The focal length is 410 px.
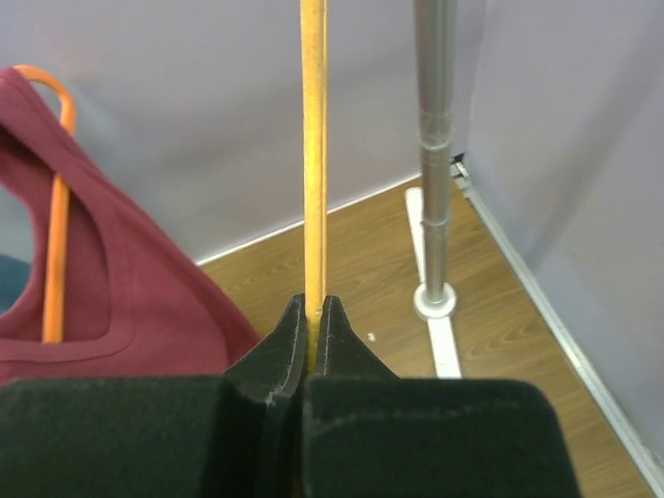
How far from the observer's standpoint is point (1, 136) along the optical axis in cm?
29.9

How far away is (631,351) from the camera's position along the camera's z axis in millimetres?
465

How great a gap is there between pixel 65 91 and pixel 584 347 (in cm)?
66.5

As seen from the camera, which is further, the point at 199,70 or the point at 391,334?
the point at 391,334

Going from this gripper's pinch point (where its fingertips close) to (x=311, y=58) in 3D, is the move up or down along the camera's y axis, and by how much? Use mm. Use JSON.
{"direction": "up", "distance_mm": 70}

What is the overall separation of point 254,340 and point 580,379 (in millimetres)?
425

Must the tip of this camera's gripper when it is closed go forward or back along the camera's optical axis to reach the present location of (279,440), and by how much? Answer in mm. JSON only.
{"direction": "back", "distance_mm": 94}

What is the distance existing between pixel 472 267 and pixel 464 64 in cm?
28.0

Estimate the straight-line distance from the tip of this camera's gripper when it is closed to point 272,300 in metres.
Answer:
0.501

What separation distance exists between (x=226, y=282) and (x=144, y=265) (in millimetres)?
270

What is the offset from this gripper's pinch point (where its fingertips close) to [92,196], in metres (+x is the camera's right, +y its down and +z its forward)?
(-0.208, -0.068, 0.208)

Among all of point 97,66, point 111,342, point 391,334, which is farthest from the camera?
point 391,334

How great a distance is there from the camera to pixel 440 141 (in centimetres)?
25.9

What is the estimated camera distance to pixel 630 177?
36.7cm

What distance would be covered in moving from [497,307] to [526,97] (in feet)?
0.911

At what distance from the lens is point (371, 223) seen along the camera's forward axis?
665 mm

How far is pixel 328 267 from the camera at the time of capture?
0.662 m

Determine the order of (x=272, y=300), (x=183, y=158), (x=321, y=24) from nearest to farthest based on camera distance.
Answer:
(x=321, y=24) → (x=183, y=158) → (x=272, y=300)

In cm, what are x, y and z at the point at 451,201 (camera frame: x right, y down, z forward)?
(19.1, -8.1, 66.4)

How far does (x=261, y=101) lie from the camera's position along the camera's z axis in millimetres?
475

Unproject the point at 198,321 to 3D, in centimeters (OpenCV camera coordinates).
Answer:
(-15.0, 7.7, 44.7)

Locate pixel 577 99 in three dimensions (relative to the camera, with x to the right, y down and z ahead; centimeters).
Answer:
(23.6, -14.8, 39.3)

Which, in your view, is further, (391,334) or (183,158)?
(391,334)

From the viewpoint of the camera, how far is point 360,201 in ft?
2.257

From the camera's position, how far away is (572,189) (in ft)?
1.494

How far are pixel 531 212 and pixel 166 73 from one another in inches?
19.18
